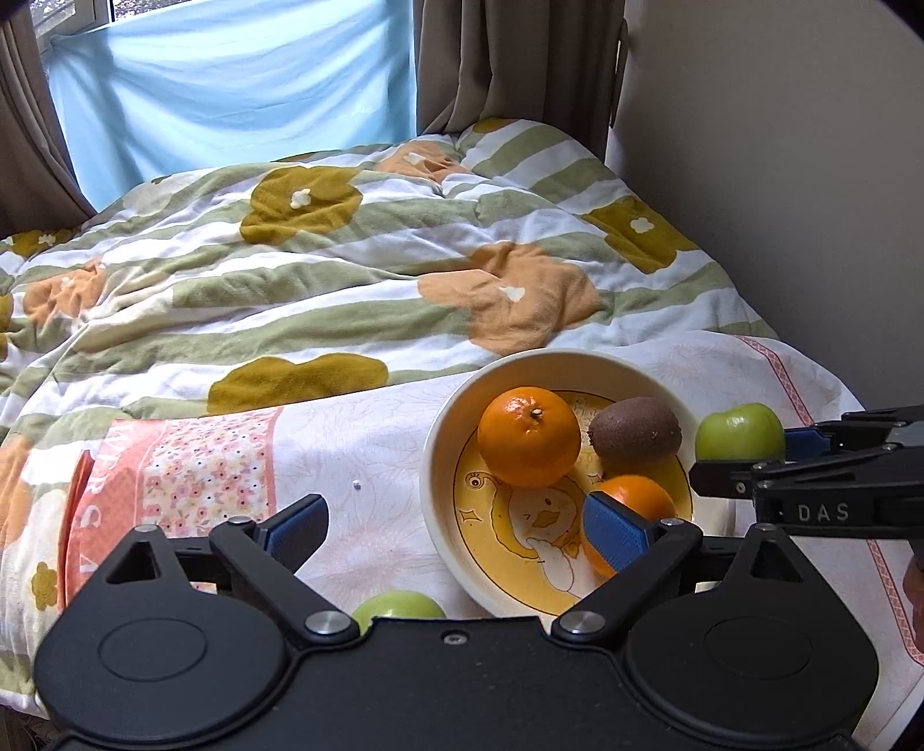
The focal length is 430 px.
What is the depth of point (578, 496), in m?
0.26
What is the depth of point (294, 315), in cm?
60.2
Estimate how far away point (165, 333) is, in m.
0.59
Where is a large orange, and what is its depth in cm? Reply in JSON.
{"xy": [527, 431], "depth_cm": 23.2}
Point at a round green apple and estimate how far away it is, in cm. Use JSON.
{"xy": [749, 431], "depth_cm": 17.7}
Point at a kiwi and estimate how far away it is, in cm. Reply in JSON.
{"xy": [640, 428], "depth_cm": 25.0}
